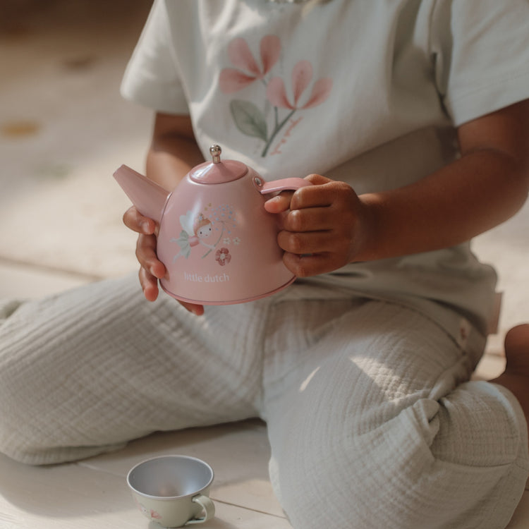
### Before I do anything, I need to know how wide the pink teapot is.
142 mm.

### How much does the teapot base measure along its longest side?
93 mm.

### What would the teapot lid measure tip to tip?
41 mm.

